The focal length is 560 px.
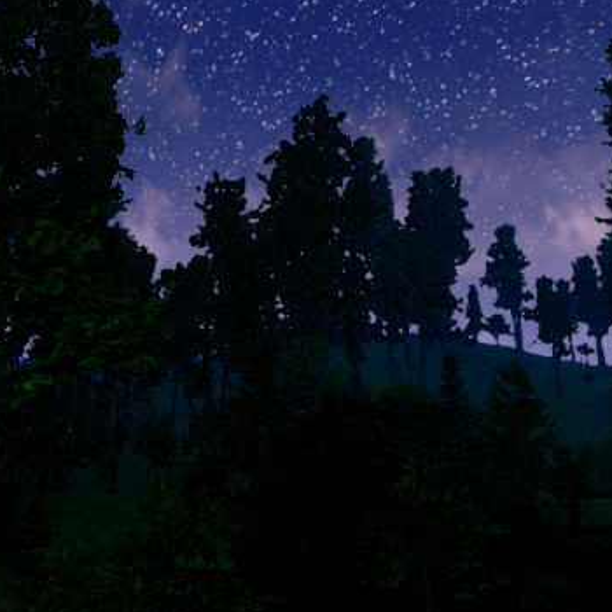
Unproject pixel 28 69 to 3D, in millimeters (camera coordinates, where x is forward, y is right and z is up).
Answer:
(45309, -24644, 20887)

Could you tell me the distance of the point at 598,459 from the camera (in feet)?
253

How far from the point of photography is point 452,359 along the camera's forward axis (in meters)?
77.6

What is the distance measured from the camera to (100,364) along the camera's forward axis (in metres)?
15.2

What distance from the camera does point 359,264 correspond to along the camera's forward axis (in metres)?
76.1

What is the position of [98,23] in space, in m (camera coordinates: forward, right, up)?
(52.00, -21.16, 28.70)

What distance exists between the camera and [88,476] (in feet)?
232

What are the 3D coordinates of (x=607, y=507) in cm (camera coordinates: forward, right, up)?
(6761, 3214, -2110)

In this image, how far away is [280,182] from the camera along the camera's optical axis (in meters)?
73.2

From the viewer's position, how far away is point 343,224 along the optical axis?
77.6 metres

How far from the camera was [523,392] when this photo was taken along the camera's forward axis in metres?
58.8

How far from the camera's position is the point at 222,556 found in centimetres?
815
